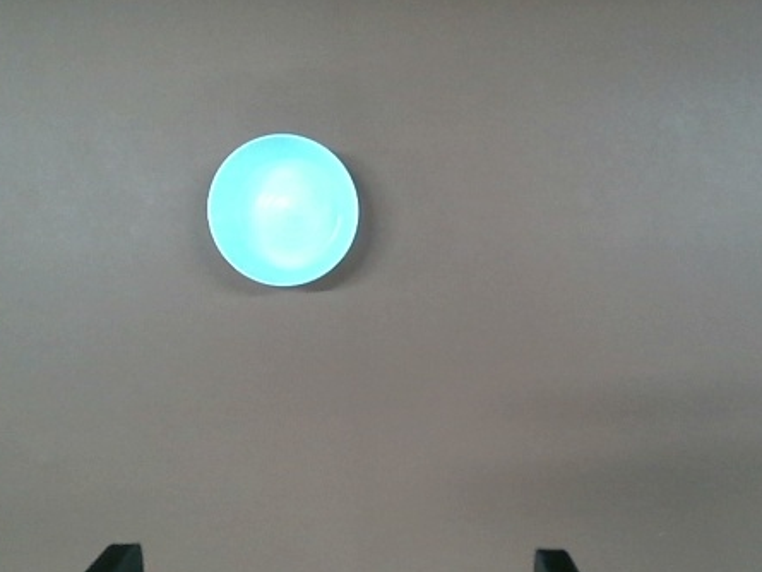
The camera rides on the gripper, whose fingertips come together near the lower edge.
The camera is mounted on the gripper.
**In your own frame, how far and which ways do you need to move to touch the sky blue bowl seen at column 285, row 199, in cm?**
Left by 7 cm, up by 12 cm, forward by 42 cm.

